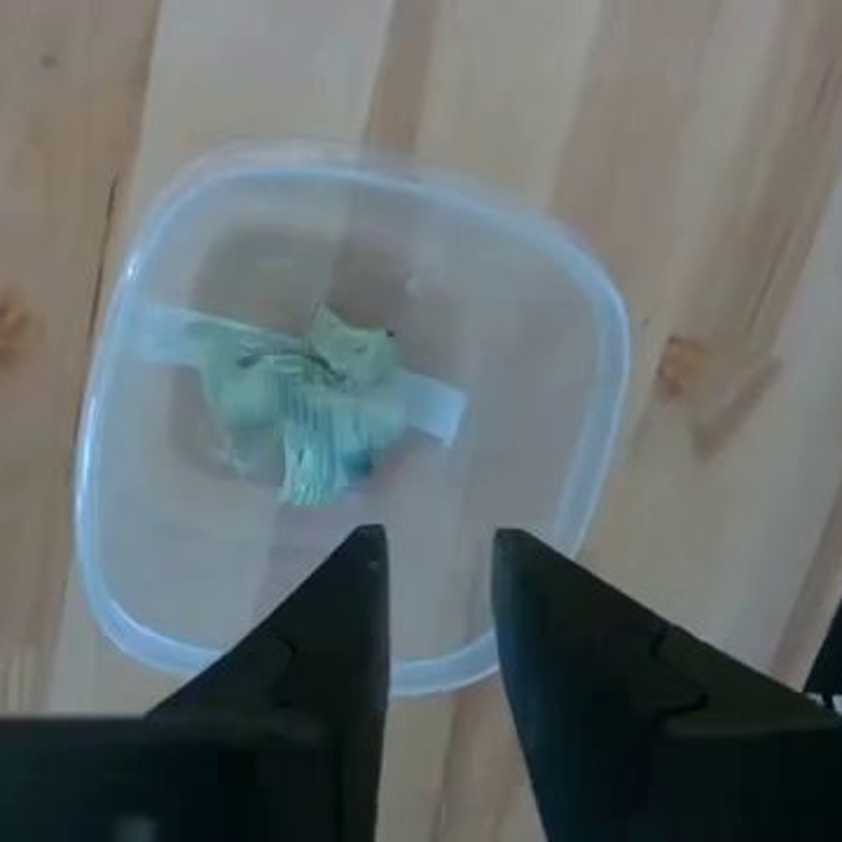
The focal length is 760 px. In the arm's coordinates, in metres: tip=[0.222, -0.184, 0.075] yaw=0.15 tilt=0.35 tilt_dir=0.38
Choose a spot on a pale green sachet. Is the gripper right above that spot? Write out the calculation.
Pale green sachet: pixel (302, 394)
Spot straight below the gripper: (324, 442)
Error right in the picture ≈ -0.004 m
Error up in the picture ≈ 0.011 m
Picture right, in the arm's axes = (cos(yaw), sin(yaw)) = (cos(0.15), sin(0.15)) = (0.989, 0.149)
Picture up, in the arm's axes = (-sin(yaw), cos(yaw)) = (-0.149, 0.989)
Move = error right · picture right + error up · picture up = -0.004 · (0.989, 0.149) + 0.011 · (-0.149, 0.989) = (-0.006, 0.010) m
Goal = tip + move = (0.222, -0.184) + (-0.006, 0.010) = (0.216, -0.174) m
Length of the move = √((-0.006)² + 0.010²) = 0.012 m
Lined up (within 0.02 m)? 0.012 < 0.02, so yes
